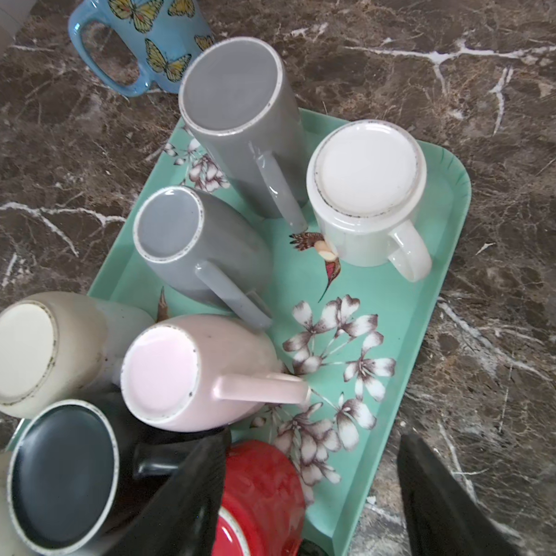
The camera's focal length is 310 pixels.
> To tow the blue butterfly mug at (164, 31) toward the nearer side edge of the picture, do you pull it right?
No.
> If the camera image were flipped horizontally, on which side of the red mug at (263, 501) would the blue butterfly mug at (164, 31) appear, right or left?
Right.
> Cropping in from just one edge, from which edge, top or bottom, would the blue butterfly mug at (164, 31) survive longer than the red mug at (263, 501)?
Bottom.
> Rejecting the object shown higher in the frame, which of the blue butterfly mug at (164, 31) or the red mug at (263, 501) would be chosen?
The red mug.
